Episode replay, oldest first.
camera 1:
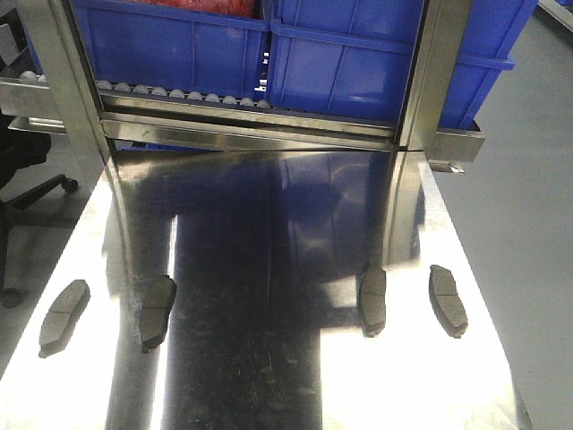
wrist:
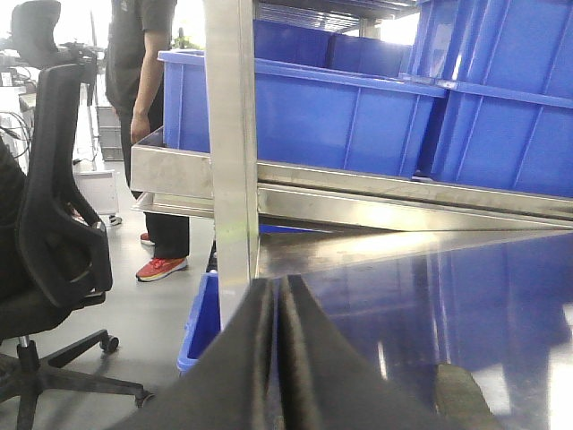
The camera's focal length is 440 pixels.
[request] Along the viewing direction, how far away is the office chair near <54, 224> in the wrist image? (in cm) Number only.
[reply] 107
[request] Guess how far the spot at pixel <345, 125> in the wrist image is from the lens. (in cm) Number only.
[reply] 75
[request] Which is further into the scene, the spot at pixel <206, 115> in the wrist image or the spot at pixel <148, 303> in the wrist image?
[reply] spot at pixel <148, 303> in the wrist image
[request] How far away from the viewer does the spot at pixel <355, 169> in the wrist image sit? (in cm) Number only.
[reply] 78
